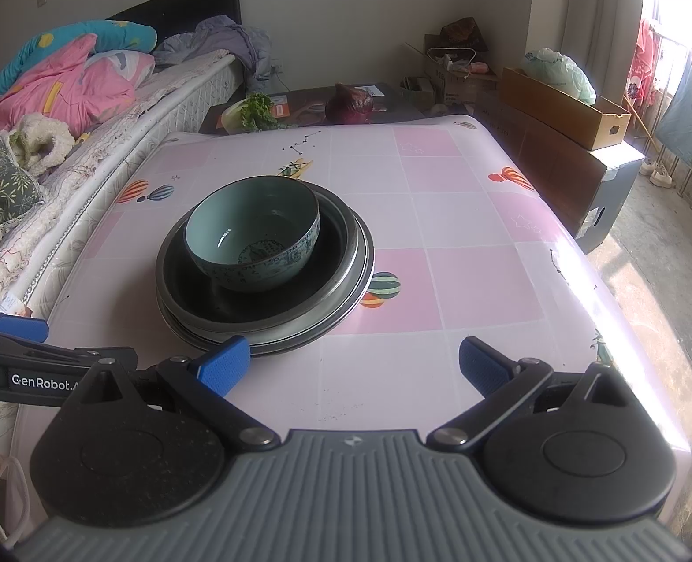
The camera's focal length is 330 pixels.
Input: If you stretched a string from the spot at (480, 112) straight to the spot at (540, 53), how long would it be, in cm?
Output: Just about 33.0 cm.
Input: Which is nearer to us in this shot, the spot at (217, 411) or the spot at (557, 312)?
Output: The spot at (217, 411) is closest.
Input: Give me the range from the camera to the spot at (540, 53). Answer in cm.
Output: 75.1 cm from the camera.
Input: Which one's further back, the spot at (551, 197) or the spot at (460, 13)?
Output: The spot at (460, 13) is farther.
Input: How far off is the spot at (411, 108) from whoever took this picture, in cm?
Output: 72.7 cm, roughly.
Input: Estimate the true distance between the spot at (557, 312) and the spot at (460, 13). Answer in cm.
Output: Around 193.1 cm.
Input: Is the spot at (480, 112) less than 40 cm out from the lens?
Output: nope
